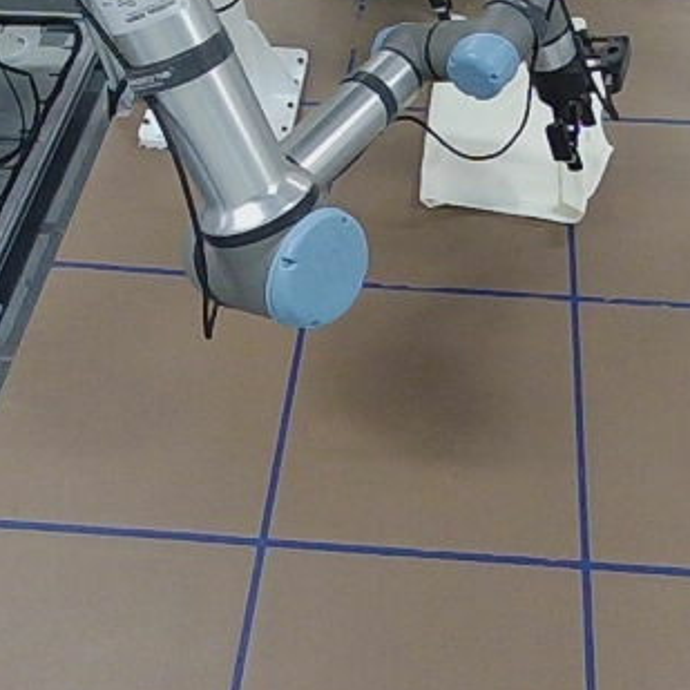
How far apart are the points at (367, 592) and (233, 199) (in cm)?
51.7
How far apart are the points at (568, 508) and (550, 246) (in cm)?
43.2
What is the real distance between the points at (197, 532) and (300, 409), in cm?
20.7
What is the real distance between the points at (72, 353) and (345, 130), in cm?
53.6
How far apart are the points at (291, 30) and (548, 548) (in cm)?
110.8
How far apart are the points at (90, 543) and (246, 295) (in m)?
0.455
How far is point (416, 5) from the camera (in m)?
1.655
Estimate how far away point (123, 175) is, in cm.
138.1
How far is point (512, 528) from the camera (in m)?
1.033
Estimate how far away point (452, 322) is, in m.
1.215
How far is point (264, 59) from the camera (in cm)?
139.5
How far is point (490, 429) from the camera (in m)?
1.112
